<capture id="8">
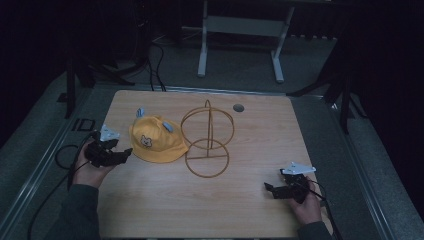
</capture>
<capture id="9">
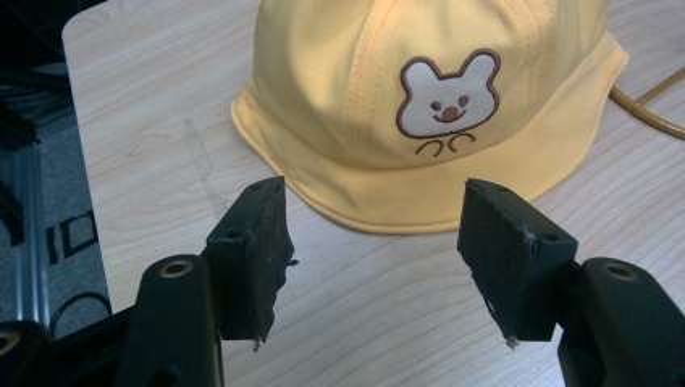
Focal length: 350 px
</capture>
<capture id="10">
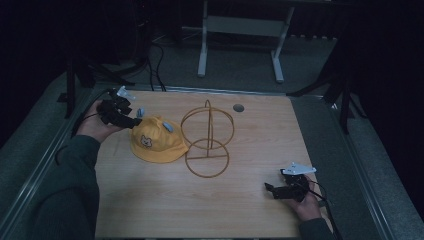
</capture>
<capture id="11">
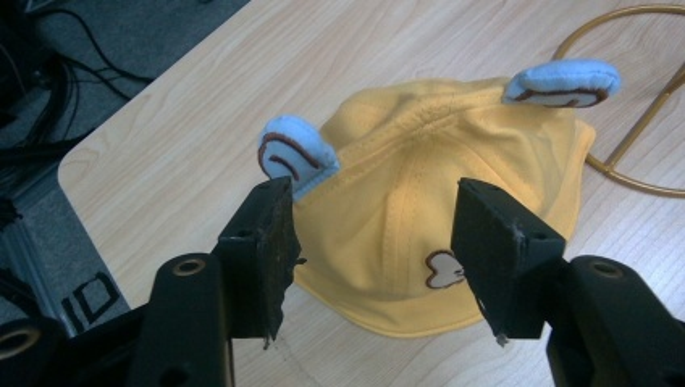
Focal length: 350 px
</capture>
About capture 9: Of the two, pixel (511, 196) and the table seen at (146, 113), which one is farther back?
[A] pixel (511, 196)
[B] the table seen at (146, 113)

B

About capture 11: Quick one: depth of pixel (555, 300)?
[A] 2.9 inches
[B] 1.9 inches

A

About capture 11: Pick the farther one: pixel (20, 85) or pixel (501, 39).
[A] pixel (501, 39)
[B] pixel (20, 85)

B

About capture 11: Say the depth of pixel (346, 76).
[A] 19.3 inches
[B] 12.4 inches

B

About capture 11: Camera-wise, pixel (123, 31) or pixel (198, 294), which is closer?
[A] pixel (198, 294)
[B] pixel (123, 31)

A

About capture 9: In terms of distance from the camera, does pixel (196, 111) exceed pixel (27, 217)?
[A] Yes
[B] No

B

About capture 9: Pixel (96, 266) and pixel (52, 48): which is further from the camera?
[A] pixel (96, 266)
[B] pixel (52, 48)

B

